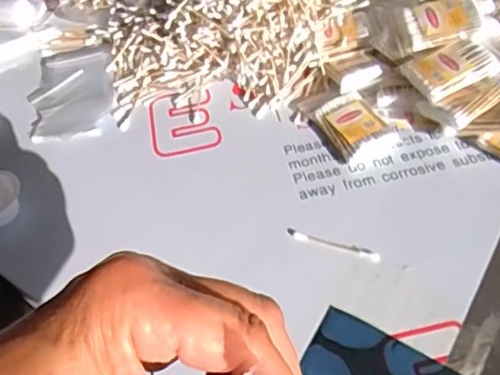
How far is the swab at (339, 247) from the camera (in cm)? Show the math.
Edge pixels: (287, 232), (380, 258)
Real span ≈ 8.3 cm
Span in pixels = √((380 - 287)² + (258 - 232)²) = 97 px
Focal length ≈ 580 px
Distance = focal length · real span / span in pixels = 580 · 8.3 / 97 = 49.6 cm
